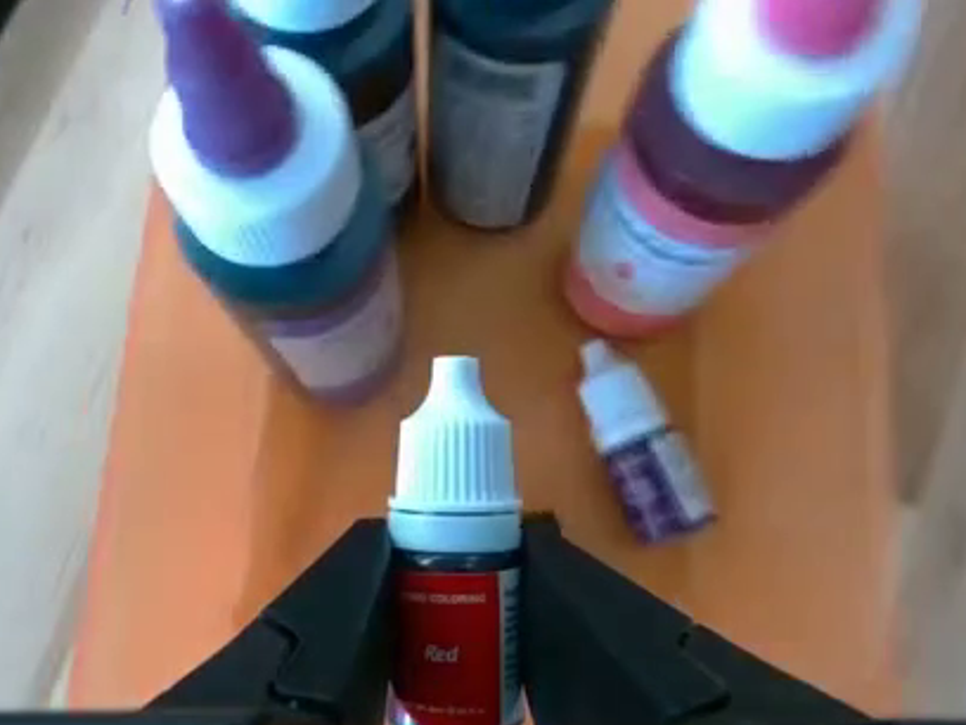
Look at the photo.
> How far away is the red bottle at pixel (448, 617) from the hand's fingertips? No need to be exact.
Close to 19 mm.
